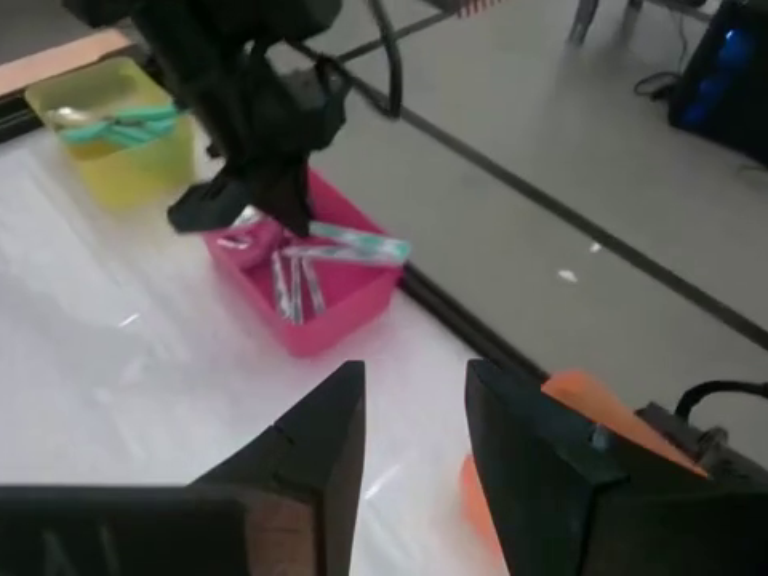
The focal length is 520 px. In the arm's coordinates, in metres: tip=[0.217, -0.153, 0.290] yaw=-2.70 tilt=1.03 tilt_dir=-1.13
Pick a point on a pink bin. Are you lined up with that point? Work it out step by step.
Pink bin: at (356, 298)
Where the gripper would land if it went straight down: below the image
Error right in the image ≈ -0.018 m
Error up in the image ≈ 0.209 m
Image right, in the arm's axes = (cos(yaw), sin(yaw)) = (cos(-2.70), sin(-2.70)) = (-0.904, -0.427)
Image up, in the arm's axes = (-sin(yaw), cos(yaw)) = (0.427, -0.904)
Move = error right × image right + error up × image up = -0.018 × (-0.904, -0.427) + 0.209 × (0.427, -0.904) = (0.106, -0.181) m
Goal = tip + move = (0.217, -0.153) + (0.106, -0.181) = (0.323, -0.334) m
Distance to move = √(0.106² + (-0.181)²) = 0.210 m
Lined up (within 0.02 m)? 0.210 ≥ 0.02, so no
